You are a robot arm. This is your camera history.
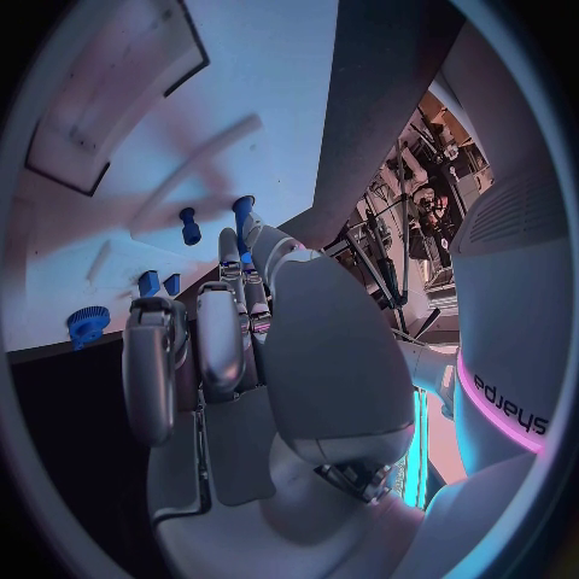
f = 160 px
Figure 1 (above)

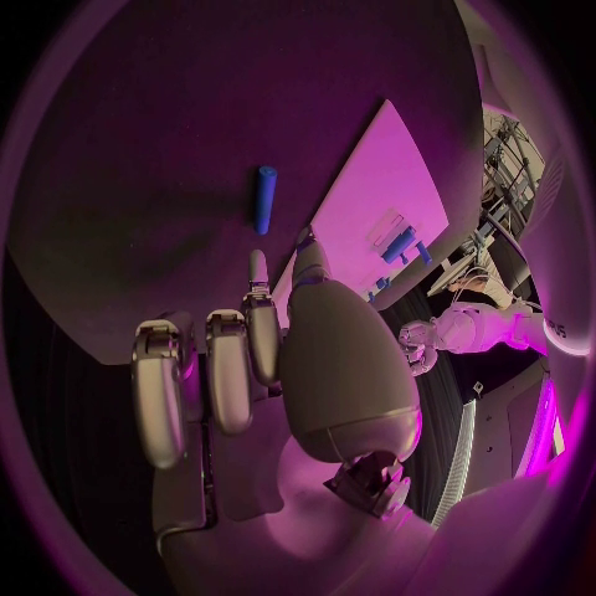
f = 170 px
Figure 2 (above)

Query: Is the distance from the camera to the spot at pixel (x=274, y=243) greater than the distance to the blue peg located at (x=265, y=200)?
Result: yes
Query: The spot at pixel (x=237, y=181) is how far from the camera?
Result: I'd say 117 millimeters.
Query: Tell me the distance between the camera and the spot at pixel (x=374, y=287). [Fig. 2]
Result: Depth: 418 millimeters.
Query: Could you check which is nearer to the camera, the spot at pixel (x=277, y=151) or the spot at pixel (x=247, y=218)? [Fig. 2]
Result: Going with the spot at pixel (x=277, y=151).
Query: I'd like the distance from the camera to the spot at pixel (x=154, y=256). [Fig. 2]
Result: Depth: 130 millimeters.
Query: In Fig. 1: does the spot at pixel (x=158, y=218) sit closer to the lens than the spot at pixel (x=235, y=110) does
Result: no
